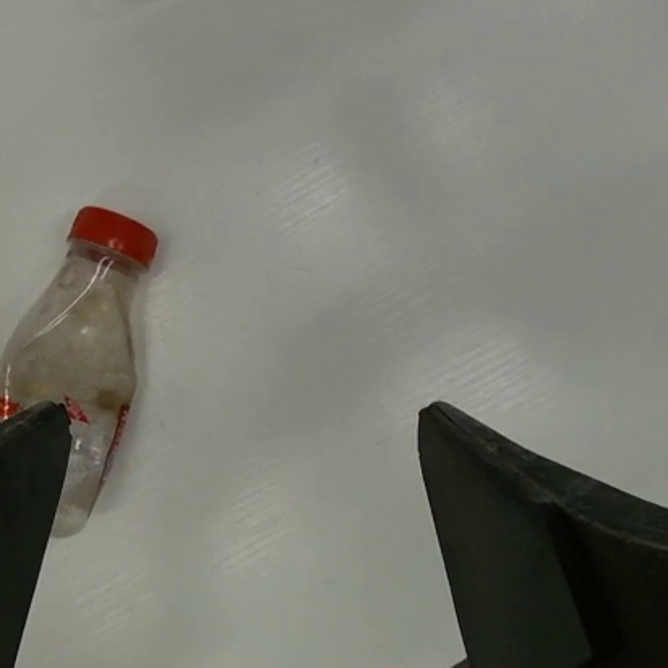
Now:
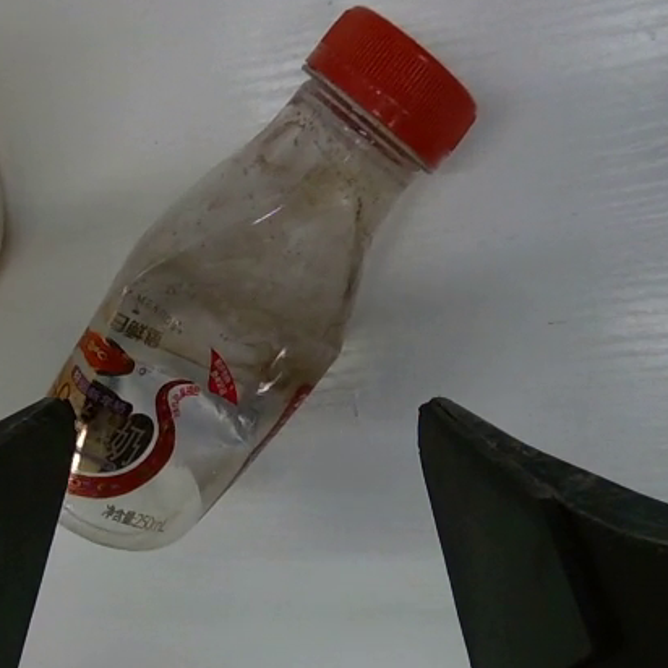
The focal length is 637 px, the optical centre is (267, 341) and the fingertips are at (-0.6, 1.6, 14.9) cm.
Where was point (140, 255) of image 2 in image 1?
[10, 348]
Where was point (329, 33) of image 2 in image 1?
[76, 220]
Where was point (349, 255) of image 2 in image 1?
[122, 322]
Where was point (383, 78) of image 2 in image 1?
[110, 230]
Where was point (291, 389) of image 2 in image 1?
[116, 411]
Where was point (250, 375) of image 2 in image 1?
[91, 406]
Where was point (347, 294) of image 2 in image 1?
[129, 345]
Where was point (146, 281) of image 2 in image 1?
[19, 359]
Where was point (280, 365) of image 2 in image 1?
[106, 396]
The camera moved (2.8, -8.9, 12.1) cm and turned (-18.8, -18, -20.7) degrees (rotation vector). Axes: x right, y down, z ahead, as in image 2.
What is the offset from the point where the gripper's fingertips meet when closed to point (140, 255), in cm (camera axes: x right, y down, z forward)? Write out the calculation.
Same point in image 1: (10, 348)
Lens distortion: small
Corrected for the turn = (10, 348) rotated by (18.8, 18, 20.7) degrees = (262, 84)
Parallax in y = 84 - 255 = -171 px
Pixels from centre = 84 - 341 = -257 px
Depth = (focal length * move down - pixels from centre * move ahead) / parallax = (637 * (-8.9) - (-257) * 12.1) / (-171) = (-5669.3 - (-3109.7)) / (-171) = -2559.6 / (-171) = 15.0 cm
Right of the camera = (x - centre x) * depth / focal length = (140 - 267) * 15.0 / 637 = -3.0 cm
Down from the camera = (y - centre y) * depth / focal length = (255 - 341) * 15.0 / 637 = -2.0 cm
Offset = (right, down, depth) - fingertips = (-3.0, -2.0, 15.0) - (-0.6, 1.6, 14.9) = (-2.4, -3.6, 0.1) cm
Would closing now pinch that exact spot? no
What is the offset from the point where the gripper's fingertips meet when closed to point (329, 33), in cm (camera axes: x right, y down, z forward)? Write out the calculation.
Same point in image 1: (76, 220)
Lens distortion: small
Corrected for the turn = (76, 220) rotated by (18.8, 18, 20.7) degrees = (368, -40)
Parallax in y = -40 - 33 = -73 px
Pixels from centre = -40 - 341 = -381 px
Depth = (focal length * move down - pixels from centre * move ahead) / parallax = (637 * (-8.9) - (-381) * 12.1) / (-73) = (-5669.3 - (-4610.1)) / (-73) = -1059.2 / (-73) = 14.5 cm
Right of the camera = (x - centre x) * depth / focal length = (329 - 267) * 14.5 / 637 = 1.4 cm
Down from the camera = (y - centre y) * depth / focal length = (33 - 341) * 14.5 / 637 = -7.0 cm
Offset = (right, down, depth) - fingertips = (1.4, -7.0, 14.5) - (-0.6, 1.6, 14.9) = (2.0, -8.6, -0.4) cm
Would closing now pinch that exact spot? no
